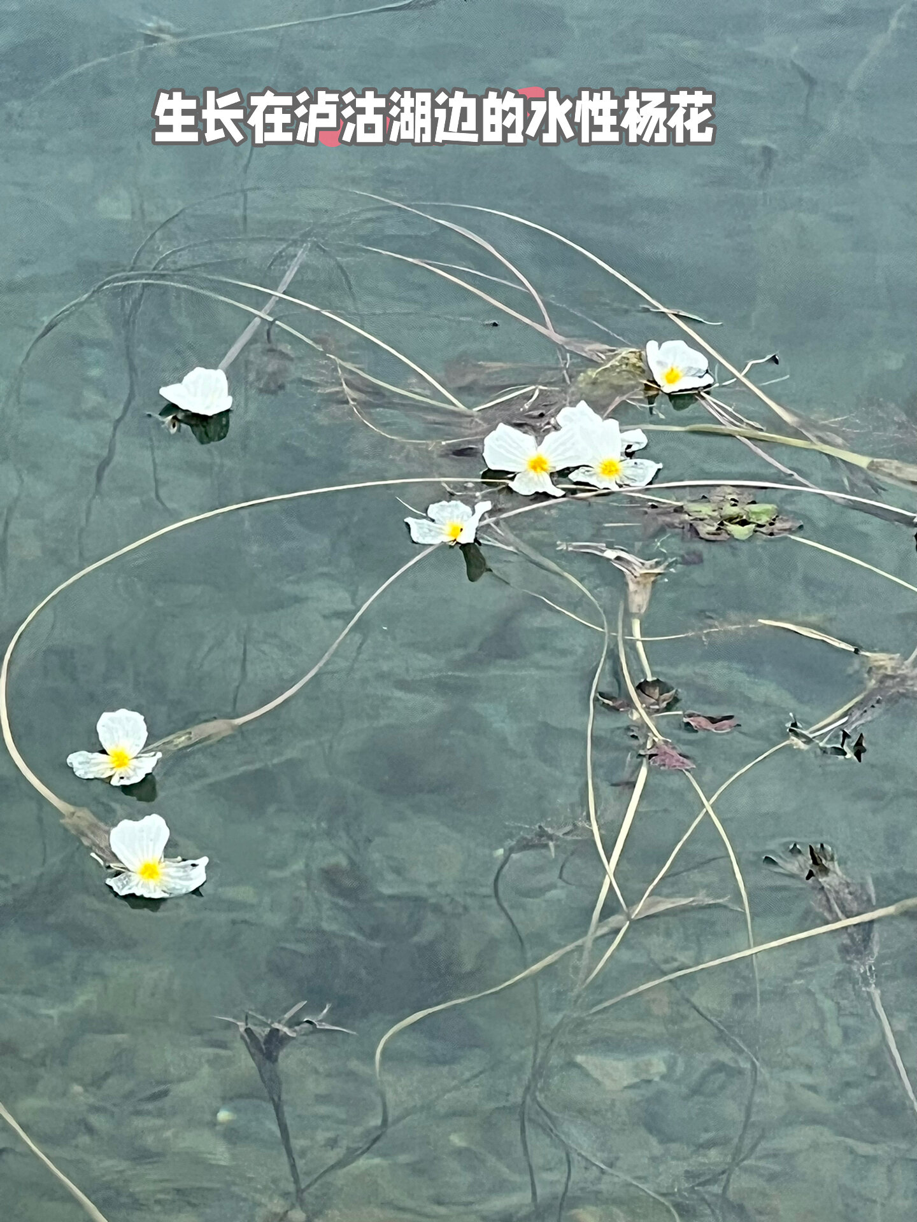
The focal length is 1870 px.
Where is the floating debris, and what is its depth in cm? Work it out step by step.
Position in the image: (723, 516)
Opposite edges: (643, 511), (801, 523)
Apparent span = √((801 − 643)² + (523 − 511)²) = 158 px
Actual span ≈ 5.4 cm
Distance from the camera = focal length × actual span / apparent span = 1870 × 5.4 / 158 = 63.9 cm
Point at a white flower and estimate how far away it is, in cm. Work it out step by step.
Position in the image: (607, 450)
Opposite edges: (564, 408), (644, 485)
Apparent span = √((644 − 564)² + (485 − 408)²) = 111 px
Actual span ≈ 3.9 cm
Distance from the camera = focal length × actual span / apparent span = 1870 × 3.9 / 111 = 65.7 cm
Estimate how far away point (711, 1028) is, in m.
0.567
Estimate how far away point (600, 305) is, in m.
0.691
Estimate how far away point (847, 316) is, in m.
0.688
